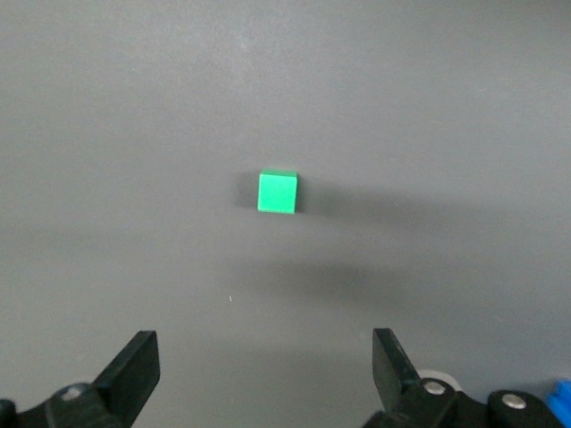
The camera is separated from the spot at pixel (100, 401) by 0.103 m.
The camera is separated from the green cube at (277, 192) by 0.352 m.
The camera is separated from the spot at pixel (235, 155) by 0.374 m.
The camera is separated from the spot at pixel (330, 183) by 0.378 m.
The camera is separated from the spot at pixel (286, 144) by 0.369 m.
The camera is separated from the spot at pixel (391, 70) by 0.347 m.
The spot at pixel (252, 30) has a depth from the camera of 0.342 m.
